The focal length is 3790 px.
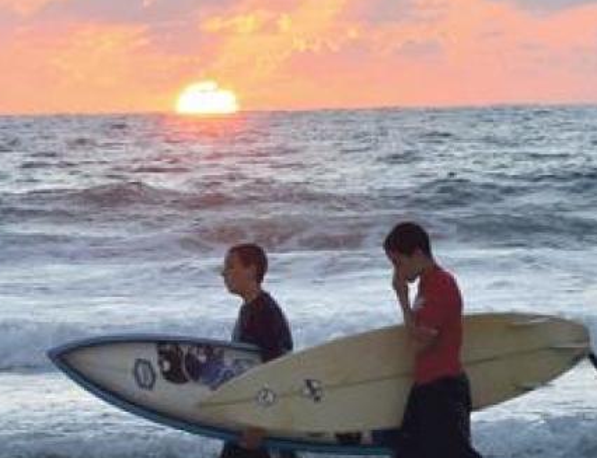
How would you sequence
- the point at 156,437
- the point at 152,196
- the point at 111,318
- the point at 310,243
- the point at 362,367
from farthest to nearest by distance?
the point at 152,196 → the point at 310,243 → the point at 111,318 → the point at 156,437 → the point at 362,367

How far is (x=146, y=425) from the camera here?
24.3 metres

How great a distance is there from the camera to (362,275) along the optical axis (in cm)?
4609

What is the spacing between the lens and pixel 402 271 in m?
16.4

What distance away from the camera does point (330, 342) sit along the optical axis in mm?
18136

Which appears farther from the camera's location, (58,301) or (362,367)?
(58,301)

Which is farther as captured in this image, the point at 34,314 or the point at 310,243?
the point at 310,243

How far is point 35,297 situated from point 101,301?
1.23 meters

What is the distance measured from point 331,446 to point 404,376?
0.49 metres

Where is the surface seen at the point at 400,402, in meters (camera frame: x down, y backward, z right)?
(0.82, -17.82, 0.48)

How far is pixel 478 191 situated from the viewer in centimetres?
6618

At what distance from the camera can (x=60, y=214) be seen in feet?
201

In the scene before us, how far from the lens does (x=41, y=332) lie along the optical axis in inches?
1331

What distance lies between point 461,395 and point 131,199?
47.9m

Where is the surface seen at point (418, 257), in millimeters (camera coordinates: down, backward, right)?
(121, -16310, 516)

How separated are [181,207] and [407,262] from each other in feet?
152

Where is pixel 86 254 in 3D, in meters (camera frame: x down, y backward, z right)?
(0.35, -52.04, -2.92)

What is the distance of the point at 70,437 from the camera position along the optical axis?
2367cm

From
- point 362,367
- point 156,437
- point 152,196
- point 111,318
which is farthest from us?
point 152,196

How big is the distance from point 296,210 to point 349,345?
141 feet

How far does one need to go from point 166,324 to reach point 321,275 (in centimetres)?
927

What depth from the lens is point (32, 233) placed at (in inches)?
2228

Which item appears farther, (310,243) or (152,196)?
(152,196)
